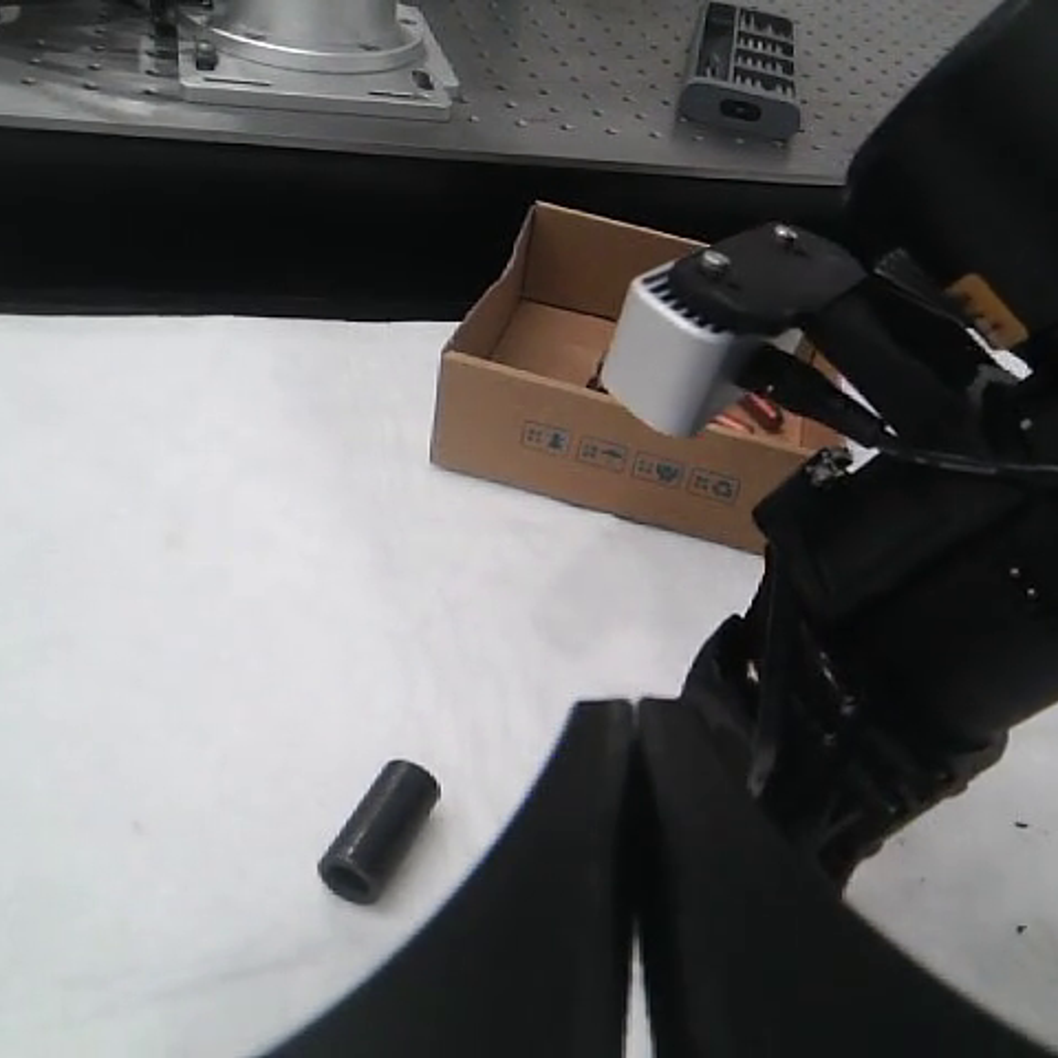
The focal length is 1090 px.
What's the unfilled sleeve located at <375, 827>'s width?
0.7 inches
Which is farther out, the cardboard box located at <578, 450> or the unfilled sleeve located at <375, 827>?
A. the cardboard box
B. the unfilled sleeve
A
